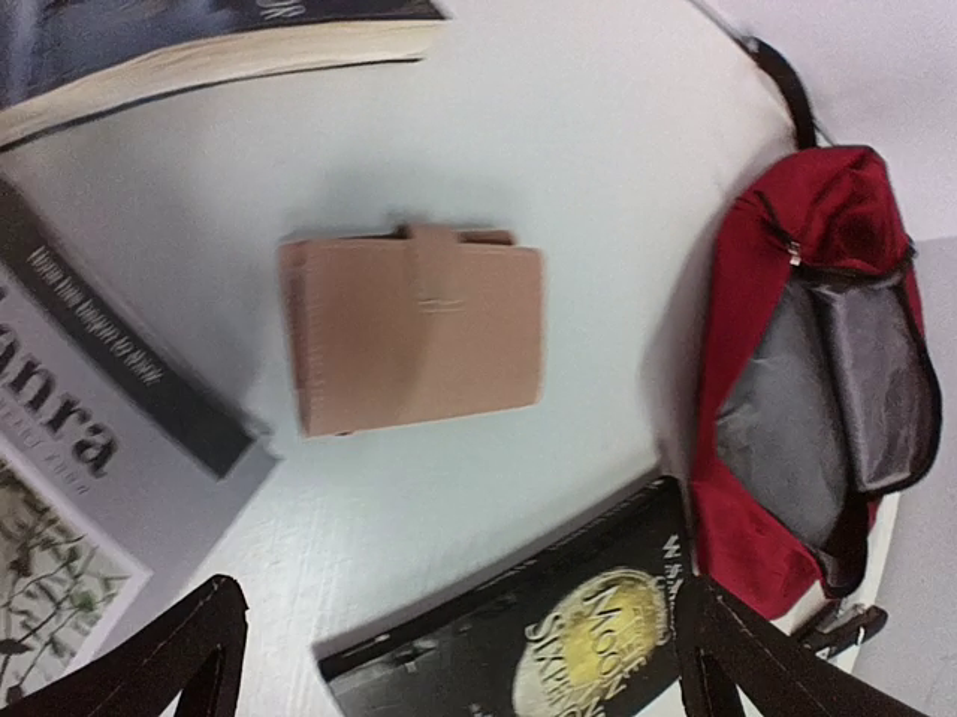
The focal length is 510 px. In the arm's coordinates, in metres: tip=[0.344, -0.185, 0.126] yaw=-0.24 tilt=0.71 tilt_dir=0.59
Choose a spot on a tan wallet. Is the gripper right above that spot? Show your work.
Tan wallet: at (410, 329)
Spot straight below the gripper: (320, 489)
Error right in the picture ≈ 0.029 m
Error up in the picture ≈ 0.065 m
Picture right, in the arm's axes = (cos(yaw), sin(yaw)) = (cos(-0.24), sin(-0.24)) = (0.971, -0.238)
Picture up, in the arm's axes = (-sin(yaw), cos(yaw)) = (0.238, 0.971)
Move = error right × picture right + error up × picture up = 0.029 × (0.971, -0.238) + 0.065 × (0.238, 0.971) = (0.044, 0.056) m
Target = tip + move = (0.344, -0.185) + (0.044, 0.056) = (0.388, -0.129) m
Length of the move = √(0.044² + 0.056²) = 0.071 m
Lined up (within 0.02 m)? 0.071 ≥ 0.02, so no
